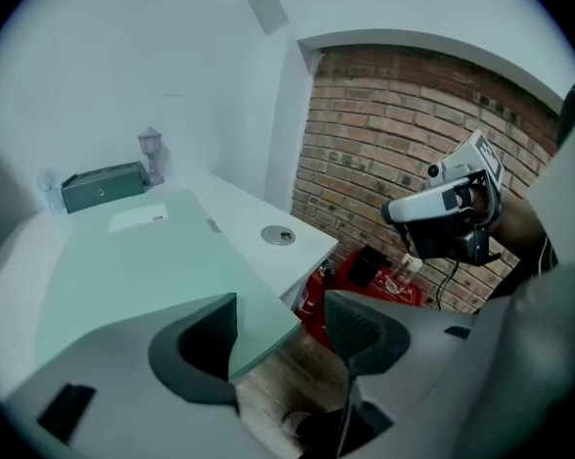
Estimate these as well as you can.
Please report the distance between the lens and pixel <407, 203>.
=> 115 mm
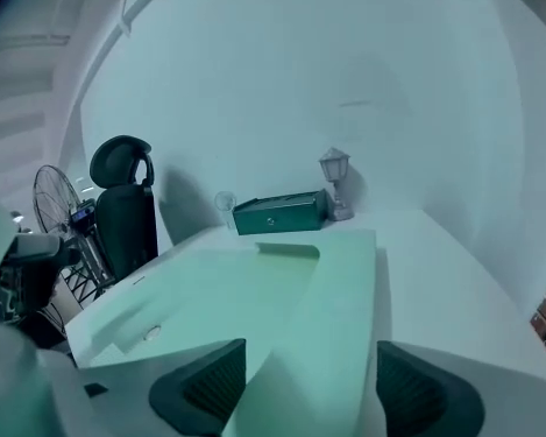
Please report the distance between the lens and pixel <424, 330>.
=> 99 mm
